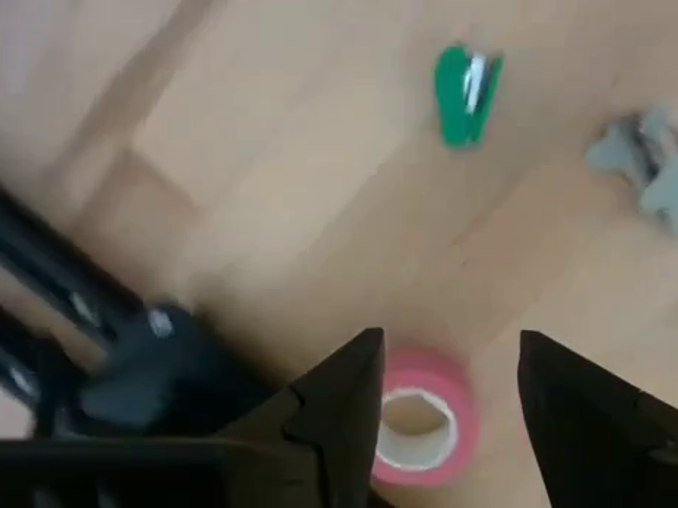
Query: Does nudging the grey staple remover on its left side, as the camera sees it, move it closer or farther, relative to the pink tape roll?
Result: farther
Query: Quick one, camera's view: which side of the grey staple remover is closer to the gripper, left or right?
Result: left
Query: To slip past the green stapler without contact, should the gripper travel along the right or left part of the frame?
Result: left
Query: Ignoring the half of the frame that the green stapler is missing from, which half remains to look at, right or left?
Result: right
